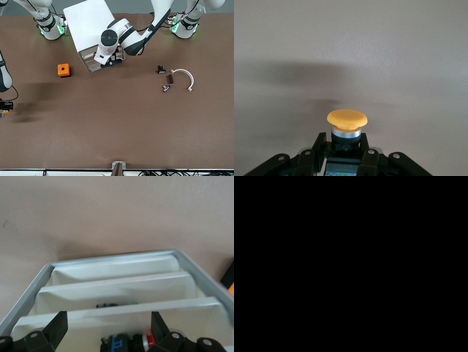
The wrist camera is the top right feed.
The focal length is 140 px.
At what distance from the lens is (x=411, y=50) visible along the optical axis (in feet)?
0.678

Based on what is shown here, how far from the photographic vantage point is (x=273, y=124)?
0.667 ft

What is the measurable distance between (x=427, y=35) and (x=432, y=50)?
0.025 metres

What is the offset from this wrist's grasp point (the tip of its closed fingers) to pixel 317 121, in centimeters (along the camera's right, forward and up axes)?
(-4.0, 4.6, 1.0)

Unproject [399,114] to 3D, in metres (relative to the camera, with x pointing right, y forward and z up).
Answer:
(0.075, 0.222, -0.041)

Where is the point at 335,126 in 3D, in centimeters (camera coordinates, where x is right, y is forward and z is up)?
(-1.6, 13.5, -3.6)

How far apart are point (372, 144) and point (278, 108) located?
153 millimetres

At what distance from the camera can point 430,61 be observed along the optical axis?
213 mm

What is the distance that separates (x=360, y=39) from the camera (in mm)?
196

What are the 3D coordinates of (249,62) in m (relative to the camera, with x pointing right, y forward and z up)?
(-0.136, 0.186, 0.034)

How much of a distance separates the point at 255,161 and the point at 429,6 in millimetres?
340

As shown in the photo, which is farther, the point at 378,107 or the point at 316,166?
the point at 378,107

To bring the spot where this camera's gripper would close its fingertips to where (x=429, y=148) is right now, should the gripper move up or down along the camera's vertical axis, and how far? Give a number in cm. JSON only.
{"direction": "down", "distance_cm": 4.3}

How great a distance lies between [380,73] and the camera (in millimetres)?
208

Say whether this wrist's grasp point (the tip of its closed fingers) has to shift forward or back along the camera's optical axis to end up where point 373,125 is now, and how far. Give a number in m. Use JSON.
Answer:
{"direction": "forward", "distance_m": 0.057}

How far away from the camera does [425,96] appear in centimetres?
22.2

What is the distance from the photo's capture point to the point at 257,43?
18.3 cm

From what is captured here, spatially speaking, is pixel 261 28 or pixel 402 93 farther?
pixel 402 93

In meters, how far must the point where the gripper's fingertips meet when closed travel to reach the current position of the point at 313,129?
0.066

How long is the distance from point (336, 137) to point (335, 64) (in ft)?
0.341

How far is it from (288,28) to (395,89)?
0.172 metres

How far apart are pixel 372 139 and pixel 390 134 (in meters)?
0.032

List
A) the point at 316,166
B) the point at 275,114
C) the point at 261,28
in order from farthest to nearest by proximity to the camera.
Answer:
1. the point at 275,114
2. the point at 261,28
3. the point at 316,166

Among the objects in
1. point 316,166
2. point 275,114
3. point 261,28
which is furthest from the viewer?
point 275,114

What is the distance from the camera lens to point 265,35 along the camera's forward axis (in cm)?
18.2

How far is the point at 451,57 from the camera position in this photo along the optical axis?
0.708 ft
